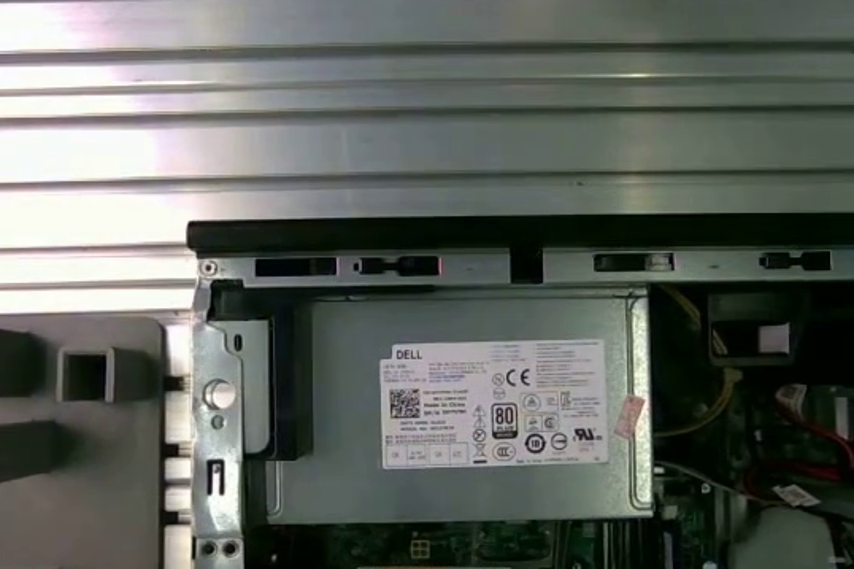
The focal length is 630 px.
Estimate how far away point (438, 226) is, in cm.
20.4
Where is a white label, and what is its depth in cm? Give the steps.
Pixel: (523, 402)
Opposite edges: (380, 407), (606, 401)
Size in the image = √((606 - 380)² + (407 - 401)²) = 226 px
True size ≈ 7.7 cm
Distance = focal length · true size / size in the image = 630 · 7.7 / 226 = 21.5 cm
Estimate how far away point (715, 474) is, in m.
0.355
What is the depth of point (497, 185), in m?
0.377
